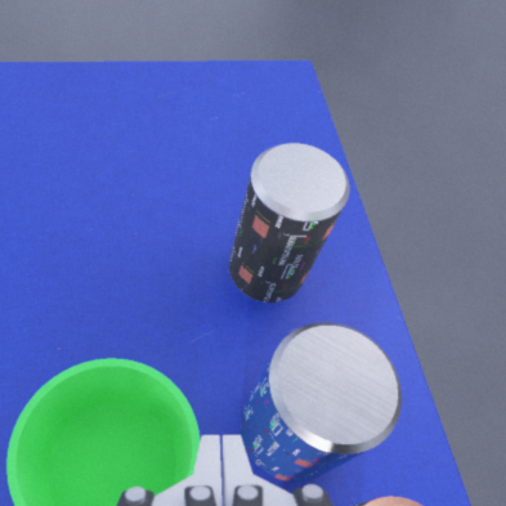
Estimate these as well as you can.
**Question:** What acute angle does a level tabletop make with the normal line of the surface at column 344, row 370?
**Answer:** Approximately 90 degrees.

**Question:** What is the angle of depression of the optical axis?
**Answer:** Approximately 56 degrees.

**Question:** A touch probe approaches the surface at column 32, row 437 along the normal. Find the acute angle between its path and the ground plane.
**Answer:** Approximately 5 degrees.

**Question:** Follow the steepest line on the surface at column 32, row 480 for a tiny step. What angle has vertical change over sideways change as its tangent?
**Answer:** Approximately 82 degrees.

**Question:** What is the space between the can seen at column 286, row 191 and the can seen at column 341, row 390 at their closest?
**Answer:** Approximately 2.5 in.

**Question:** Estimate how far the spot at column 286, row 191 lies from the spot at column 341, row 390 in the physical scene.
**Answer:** Approximately 5.0 in.

